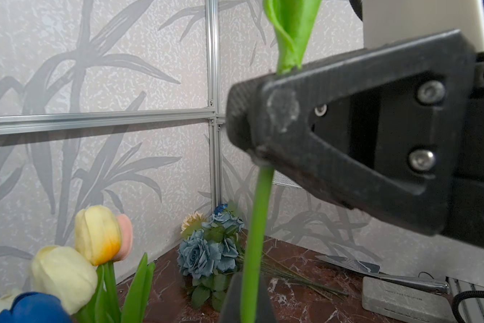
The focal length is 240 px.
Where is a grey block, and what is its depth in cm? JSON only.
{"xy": [422, 309], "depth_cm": 48.5}
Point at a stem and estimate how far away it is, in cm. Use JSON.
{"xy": [256, 232], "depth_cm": 7.0}
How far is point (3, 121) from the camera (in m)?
0.410
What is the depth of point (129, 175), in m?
0.664
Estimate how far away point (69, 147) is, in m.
0.536
